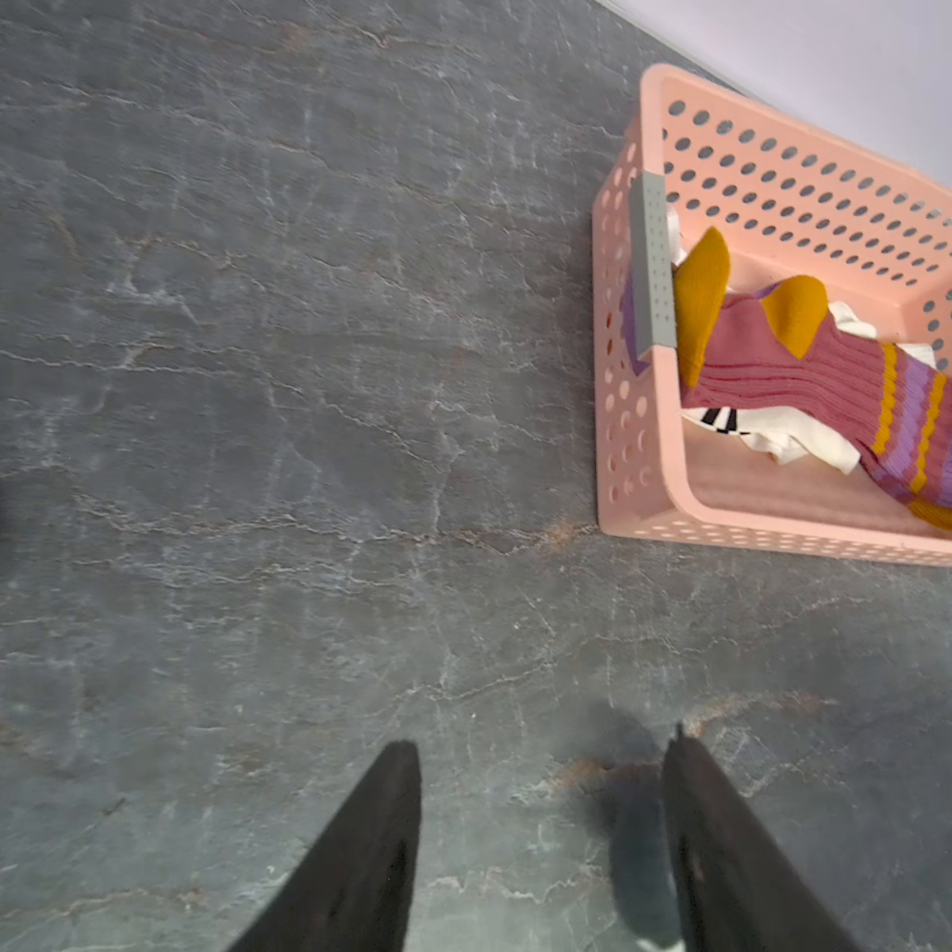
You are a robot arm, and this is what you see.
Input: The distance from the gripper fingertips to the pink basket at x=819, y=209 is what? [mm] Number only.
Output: 363
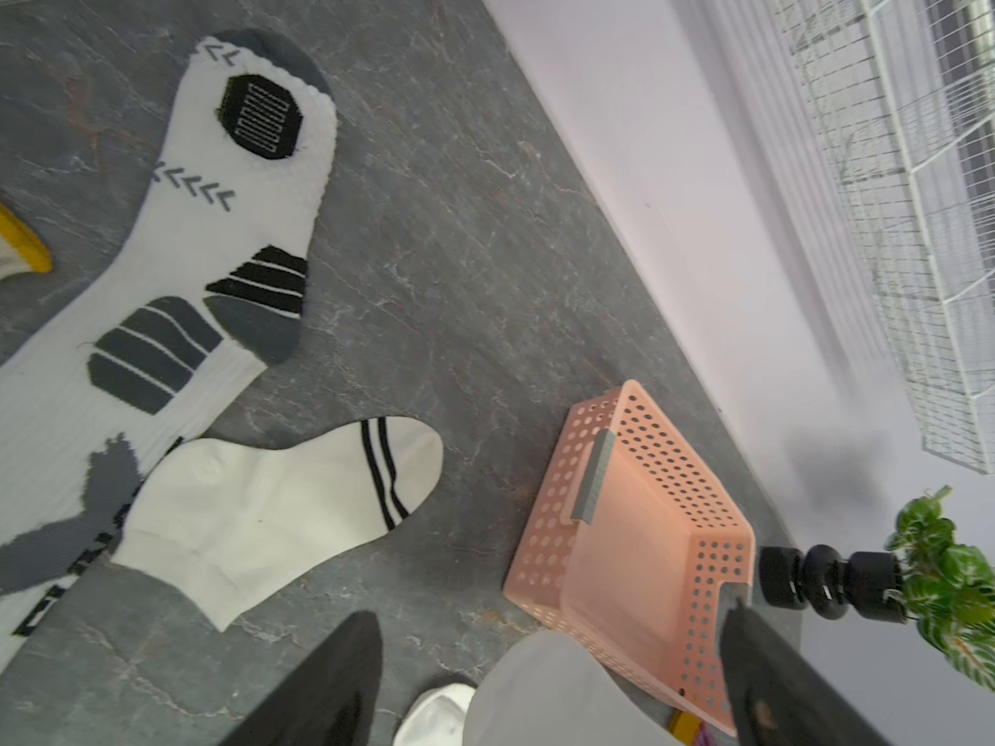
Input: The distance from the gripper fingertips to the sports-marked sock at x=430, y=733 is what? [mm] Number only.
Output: 291
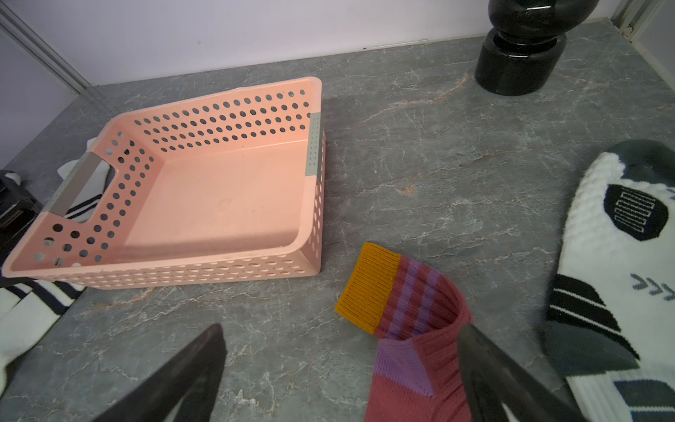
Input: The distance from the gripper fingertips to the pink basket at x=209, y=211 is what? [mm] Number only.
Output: 281
